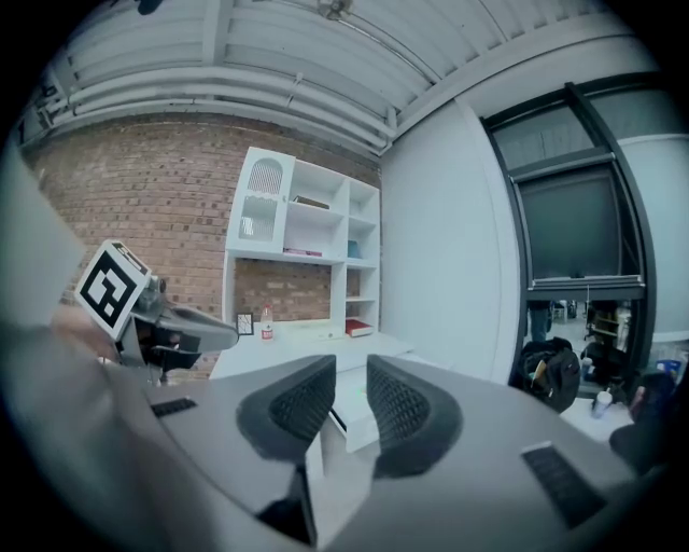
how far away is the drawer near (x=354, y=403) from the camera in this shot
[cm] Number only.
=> 53.4
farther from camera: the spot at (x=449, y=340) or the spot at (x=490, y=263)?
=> spot at (x=449, y=340)
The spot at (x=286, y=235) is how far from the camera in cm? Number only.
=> 111.9
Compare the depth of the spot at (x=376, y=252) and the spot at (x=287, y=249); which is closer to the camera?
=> spot at (x=287, y=249)
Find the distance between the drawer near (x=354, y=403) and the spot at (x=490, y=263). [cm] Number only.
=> 103.3
